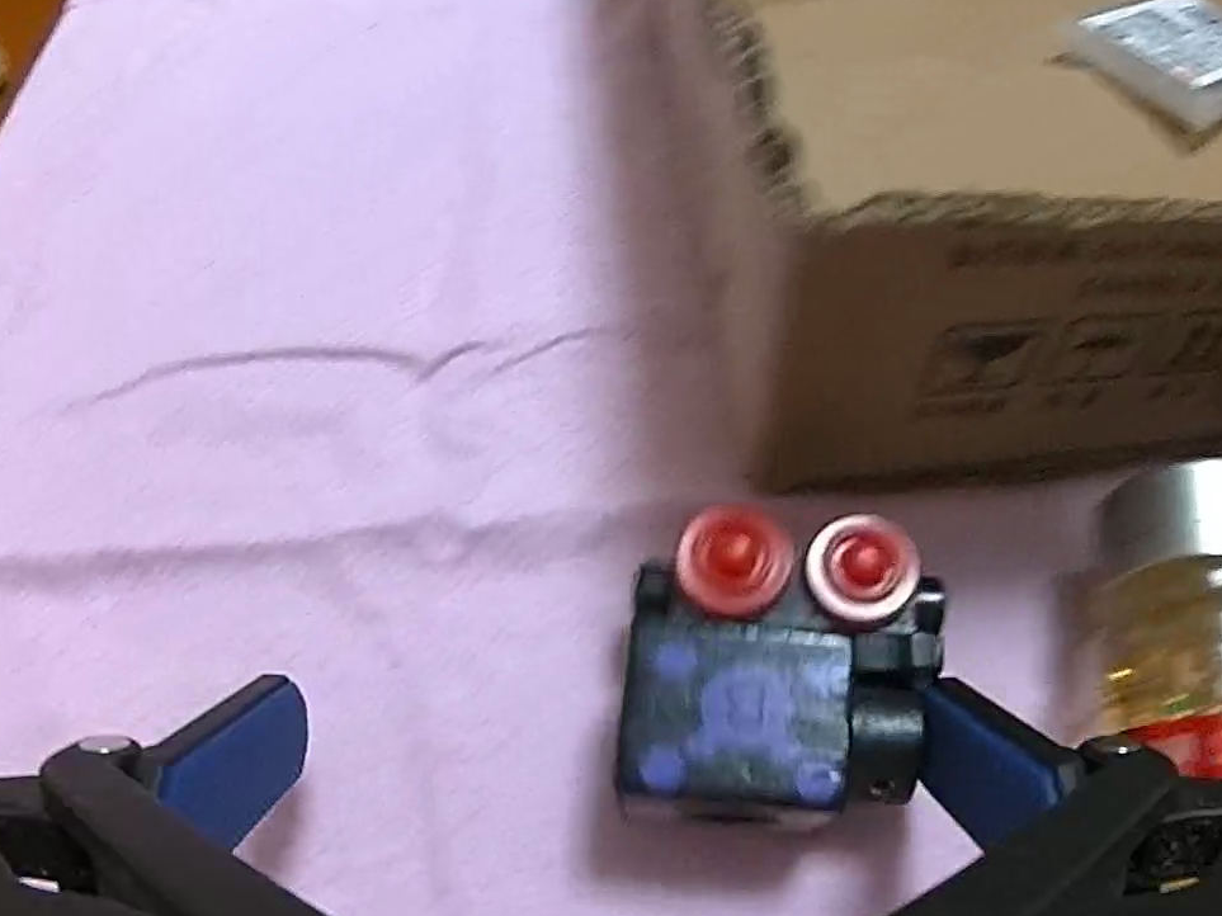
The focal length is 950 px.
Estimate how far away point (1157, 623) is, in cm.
13.5
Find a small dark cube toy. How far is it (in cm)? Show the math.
Location: (779, 665)
Opposite edges: (769, 821), (793, 549)
Size in pixels = sqrt((793 - 769)**2 + (821 - 549)**2) = 273 px
Real size ~ 4.1 cm
Distance from the camera = focal length * real size / size in pixels = 950 * 4.1 / 273 = 14.3 cm
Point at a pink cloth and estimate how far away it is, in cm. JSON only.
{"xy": [314, 350], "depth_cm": 21.0}
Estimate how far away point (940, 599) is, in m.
0.142
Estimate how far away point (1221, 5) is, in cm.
28.7
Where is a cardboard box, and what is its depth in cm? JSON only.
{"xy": [976, 264], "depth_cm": 13.2}
